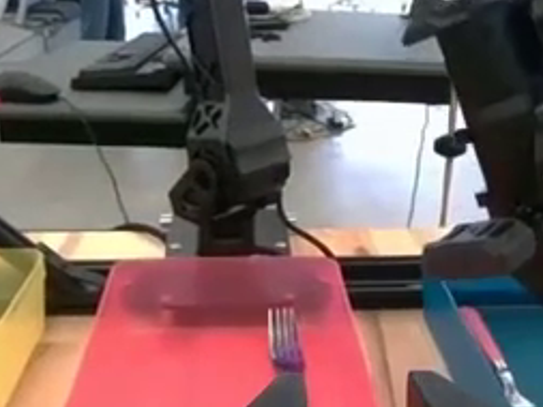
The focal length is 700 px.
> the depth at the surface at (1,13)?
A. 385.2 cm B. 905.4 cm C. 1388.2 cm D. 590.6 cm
D
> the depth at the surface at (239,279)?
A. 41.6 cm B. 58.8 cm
B
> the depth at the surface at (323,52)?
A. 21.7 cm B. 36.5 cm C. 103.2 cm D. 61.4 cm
C
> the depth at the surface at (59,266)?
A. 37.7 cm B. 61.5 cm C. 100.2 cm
B
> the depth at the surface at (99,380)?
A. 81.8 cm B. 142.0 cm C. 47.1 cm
C
